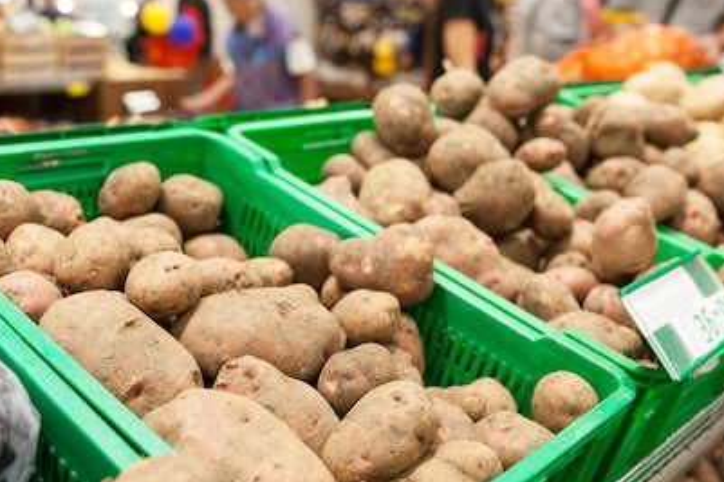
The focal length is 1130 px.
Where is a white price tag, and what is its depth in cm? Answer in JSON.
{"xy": [683, 313], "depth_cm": 87.3}
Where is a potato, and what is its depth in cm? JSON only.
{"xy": [250, 457], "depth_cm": 71.8}
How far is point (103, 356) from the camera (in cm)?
79.1
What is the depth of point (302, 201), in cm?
104.3
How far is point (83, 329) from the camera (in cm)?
80.0
